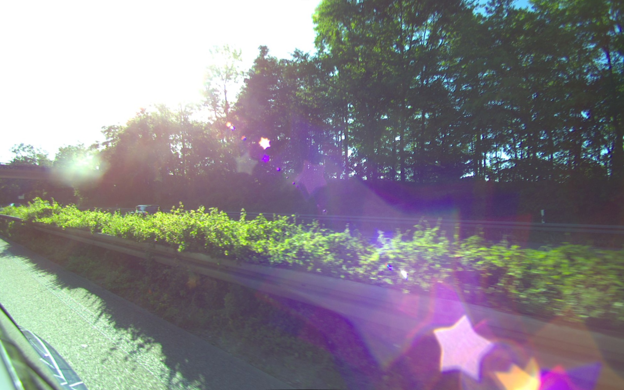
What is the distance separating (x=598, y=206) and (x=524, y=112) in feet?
18.3

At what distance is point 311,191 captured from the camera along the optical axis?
2999 centimetres

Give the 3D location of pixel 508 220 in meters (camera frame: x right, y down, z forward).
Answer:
(10.44, 1.34, 16.80)

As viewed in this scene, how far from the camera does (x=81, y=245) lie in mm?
9062

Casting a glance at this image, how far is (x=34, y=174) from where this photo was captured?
143 ft

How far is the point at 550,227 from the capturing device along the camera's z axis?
1299 centimetres

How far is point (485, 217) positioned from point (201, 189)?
103 feet

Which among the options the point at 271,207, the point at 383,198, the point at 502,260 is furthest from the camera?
the point at 271,207

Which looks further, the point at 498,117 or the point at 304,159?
the point at 304,159

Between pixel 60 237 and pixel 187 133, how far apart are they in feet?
112

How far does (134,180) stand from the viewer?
48523 millimetres

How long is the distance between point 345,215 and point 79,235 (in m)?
17.2

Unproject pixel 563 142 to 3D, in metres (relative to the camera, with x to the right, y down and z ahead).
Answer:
(11.14, -2.17, 14.10)

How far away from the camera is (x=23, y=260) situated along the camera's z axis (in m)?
8.23

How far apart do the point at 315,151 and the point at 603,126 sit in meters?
20.0

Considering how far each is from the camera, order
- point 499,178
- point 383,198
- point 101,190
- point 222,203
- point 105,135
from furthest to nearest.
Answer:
point 105,135 > point 101,190 > point 222,203 > point 383,198 > point 499,178

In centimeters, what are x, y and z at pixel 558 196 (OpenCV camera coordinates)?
(1229, 14, 1588)

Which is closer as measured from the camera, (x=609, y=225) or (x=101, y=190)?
(x=609, y=225)

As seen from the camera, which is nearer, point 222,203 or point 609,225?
point 609,225

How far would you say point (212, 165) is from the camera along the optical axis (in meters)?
34.5

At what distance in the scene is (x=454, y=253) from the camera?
34.6ft

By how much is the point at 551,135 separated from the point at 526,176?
7.44ft

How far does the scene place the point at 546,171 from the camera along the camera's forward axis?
15.7m
